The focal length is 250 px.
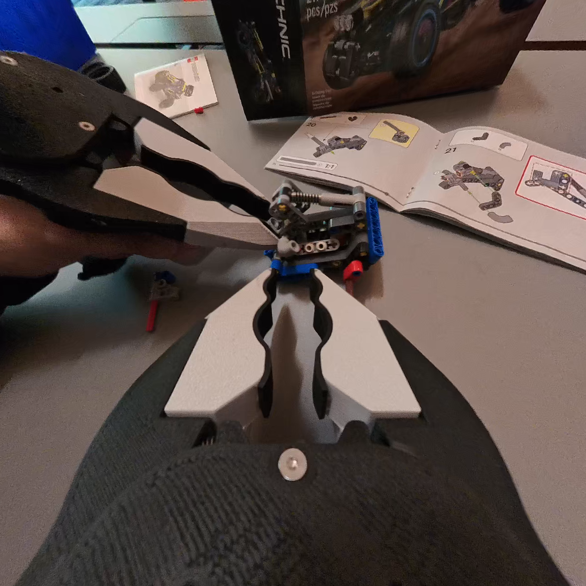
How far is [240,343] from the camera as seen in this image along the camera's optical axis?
0.083 m

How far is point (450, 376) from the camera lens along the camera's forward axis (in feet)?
0.468

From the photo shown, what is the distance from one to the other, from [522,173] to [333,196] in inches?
6.35

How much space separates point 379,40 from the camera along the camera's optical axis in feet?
0.682

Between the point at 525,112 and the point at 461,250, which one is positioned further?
the point at 525,112

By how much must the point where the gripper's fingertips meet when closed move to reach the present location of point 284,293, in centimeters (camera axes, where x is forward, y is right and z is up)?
(2.8, -0.6, -1.5)

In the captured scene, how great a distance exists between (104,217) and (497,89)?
35.8cm

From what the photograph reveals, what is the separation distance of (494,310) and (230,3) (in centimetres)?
29.8

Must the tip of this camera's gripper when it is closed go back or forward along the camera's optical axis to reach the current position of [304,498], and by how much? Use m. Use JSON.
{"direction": "back", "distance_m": 0.108}

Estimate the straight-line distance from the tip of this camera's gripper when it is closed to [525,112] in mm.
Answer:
271

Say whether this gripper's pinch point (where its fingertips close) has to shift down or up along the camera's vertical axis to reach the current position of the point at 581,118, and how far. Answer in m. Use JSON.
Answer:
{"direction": "up", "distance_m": 0.136}

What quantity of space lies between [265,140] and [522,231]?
240 mm

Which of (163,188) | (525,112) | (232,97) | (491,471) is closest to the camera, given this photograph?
(491,471)

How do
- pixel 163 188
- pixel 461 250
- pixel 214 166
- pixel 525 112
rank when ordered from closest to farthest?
pixel 163 188 < pixel 214 166 < pixel 461 250 < pixel 525 112

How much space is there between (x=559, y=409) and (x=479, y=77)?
0.288m

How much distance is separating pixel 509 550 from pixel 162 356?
0.290 feet

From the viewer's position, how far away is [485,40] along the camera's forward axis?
0.687ft

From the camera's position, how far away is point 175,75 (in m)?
0.339

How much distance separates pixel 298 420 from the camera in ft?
0.471

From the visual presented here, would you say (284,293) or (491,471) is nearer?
(491,471)

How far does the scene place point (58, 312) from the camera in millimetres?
200

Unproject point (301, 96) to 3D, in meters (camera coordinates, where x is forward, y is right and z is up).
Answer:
(0.246, 0.009, 0.197)

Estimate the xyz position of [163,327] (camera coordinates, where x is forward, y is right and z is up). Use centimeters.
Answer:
(18.1, -9.5, -2.5)

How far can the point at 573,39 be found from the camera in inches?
10.29

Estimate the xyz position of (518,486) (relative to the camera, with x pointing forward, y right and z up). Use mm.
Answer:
(118, 109, -93)

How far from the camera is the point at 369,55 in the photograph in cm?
21.7

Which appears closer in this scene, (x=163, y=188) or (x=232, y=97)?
(x=163, y=188)
